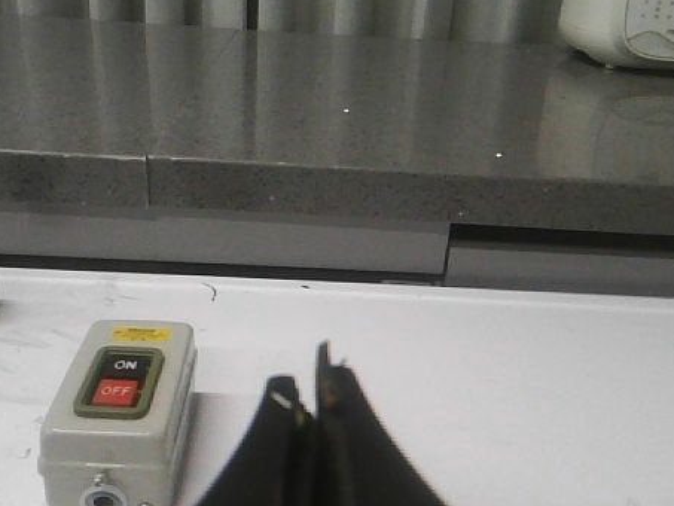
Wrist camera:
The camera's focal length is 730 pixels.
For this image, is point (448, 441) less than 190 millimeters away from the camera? No.
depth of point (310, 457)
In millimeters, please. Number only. 93
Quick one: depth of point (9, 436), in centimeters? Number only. 38.0
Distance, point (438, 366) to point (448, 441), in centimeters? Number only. 7.0
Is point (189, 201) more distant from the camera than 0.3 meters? Yes.
